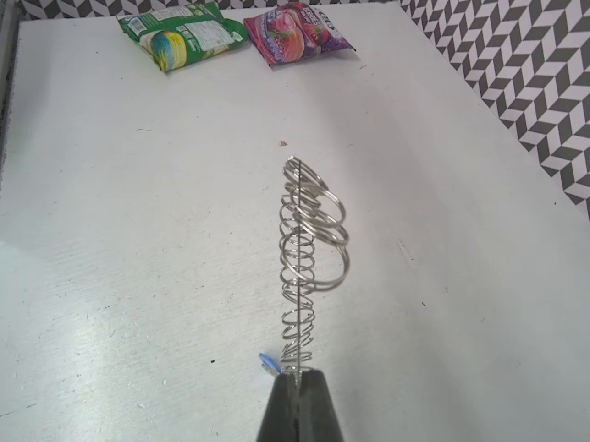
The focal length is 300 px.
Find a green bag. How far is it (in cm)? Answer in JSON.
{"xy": [182, 33], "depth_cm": 46.5}
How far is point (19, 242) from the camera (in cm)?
30.2
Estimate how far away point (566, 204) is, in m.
0.428
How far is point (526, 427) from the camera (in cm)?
27.7
